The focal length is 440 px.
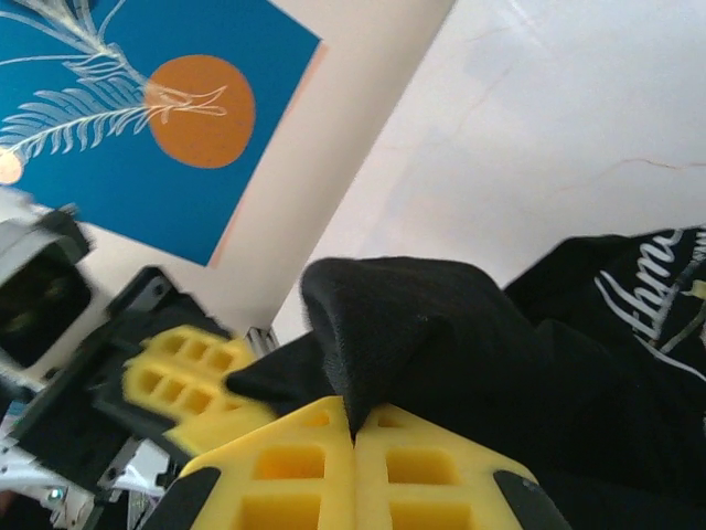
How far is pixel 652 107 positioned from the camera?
330 mm

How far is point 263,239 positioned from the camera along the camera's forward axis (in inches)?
29.61

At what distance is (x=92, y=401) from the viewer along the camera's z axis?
18.9 cm

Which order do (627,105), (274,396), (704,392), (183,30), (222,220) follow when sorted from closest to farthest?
(274,396), (704,392), (627,105), (183,30), (222,220)

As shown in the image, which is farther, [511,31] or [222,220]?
[222,220]

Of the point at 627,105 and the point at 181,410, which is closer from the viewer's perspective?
the point at 181,410

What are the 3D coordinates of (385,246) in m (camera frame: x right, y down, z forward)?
(0.044, -0.023, 0.551)

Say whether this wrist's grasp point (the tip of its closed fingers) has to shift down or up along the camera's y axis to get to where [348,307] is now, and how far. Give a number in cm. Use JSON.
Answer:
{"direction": "up", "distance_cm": 2.5}

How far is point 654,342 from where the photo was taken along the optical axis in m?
0.233

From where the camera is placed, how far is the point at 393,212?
1.857 feet

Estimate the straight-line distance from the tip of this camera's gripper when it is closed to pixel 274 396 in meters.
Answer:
0.084

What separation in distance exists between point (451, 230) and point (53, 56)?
550 millimetres

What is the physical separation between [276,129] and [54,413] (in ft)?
1.931

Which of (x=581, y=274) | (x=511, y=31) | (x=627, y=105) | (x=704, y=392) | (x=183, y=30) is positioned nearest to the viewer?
(x=704, y=392)

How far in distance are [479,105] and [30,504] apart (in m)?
1.510

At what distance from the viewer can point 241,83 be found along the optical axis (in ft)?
2.131

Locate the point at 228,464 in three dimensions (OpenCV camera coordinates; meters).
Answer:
(-0.018, 0.030, 0.064)

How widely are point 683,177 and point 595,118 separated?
101mm

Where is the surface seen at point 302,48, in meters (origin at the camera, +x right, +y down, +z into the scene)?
(-0.074, -0.335, 0.666)

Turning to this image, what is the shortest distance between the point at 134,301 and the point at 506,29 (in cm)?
51.3

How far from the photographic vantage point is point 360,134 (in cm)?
75.2

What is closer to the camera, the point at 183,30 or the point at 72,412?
the point at 72,412

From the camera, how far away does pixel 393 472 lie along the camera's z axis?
7.1 cm

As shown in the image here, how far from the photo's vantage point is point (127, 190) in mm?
642

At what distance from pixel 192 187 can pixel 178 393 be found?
0.552 m

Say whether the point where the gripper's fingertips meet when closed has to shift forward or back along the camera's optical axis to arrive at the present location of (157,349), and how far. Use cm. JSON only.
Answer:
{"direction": "forward", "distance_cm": 9.6}

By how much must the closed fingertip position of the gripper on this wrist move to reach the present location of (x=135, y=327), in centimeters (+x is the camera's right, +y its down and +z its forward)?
(-10.1, -0.5, 10.6)
